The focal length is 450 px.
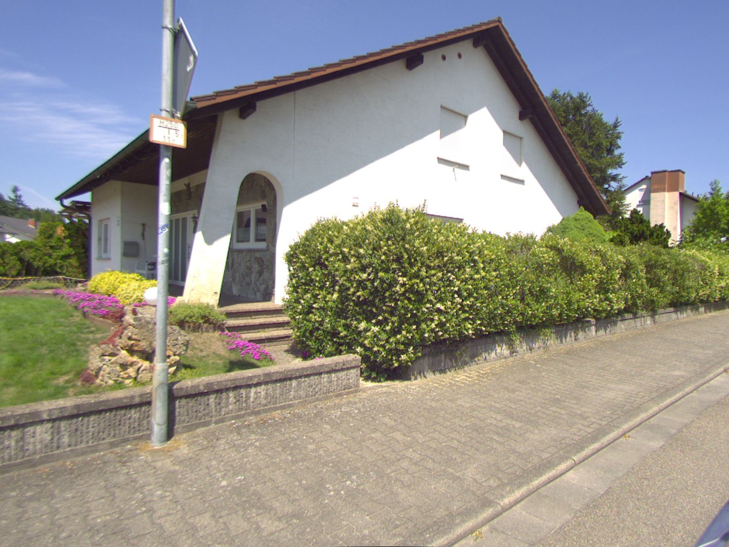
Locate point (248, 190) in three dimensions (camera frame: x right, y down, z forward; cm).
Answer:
(-258, -180, 1028)

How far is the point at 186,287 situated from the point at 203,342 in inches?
60.1

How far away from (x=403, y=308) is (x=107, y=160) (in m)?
8.91

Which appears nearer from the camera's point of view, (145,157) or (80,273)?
(145,157)

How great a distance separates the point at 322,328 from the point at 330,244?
116 centimetres

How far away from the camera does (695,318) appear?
12.5 meters

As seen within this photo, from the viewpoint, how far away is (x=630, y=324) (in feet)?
32.8

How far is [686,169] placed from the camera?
116ft

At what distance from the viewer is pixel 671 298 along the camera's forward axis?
38.1ft

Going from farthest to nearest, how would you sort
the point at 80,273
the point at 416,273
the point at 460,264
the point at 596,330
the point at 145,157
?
the point at 80,273 → the point at 145,157 → the point at 596,330 → the point at 460,264 → the point at 416,273

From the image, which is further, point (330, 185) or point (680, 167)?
point (680, 167)

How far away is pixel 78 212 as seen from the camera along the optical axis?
57.5 feet

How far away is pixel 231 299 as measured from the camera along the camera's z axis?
9886mm

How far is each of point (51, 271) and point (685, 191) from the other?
42.2m

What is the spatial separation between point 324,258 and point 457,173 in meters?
6.73

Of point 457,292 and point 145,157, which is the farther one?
point 145,157

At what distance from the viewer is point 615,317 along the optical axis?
9327 millimetres

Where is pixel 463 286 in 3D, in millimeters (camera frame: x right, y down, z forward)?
(1252, 156, 5659)

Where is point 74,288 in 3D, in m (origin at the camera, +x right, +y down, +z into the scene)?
(-5.97, 0.31, 9.68)

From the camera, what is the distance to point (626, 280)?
10.5 metres

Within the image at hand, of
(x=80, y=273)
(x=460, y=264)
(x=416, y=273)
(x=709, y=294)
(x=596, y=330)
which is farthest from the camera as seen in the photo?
(x=80, y=273)

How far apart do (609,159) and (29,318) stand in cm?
3022

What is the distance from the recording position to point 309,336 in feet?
21.4
